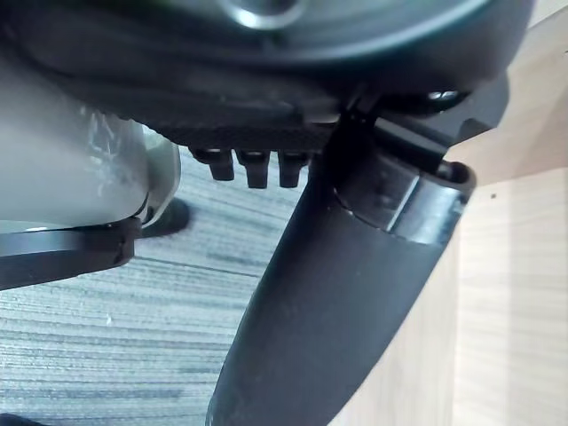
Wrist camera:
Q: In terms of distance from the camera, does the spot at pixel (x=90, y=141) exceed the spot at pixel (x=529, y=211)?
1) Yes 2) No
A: 2)
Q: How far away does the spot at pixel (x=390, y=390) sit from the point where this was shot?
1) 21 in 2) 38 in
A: 1)
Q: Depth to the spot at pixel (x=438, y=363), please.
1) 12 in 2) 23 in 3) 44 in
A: 2)
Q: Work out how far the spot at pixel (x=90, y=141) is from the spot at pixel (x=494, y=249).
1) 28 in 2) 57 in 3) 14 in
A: 1)
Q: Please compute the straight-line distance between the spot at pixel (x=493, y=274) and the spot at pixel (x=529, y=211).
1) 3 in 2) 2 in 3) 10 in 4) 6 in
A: 4)
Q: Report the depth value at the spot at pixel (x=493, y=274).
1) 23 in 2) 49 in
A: 1)
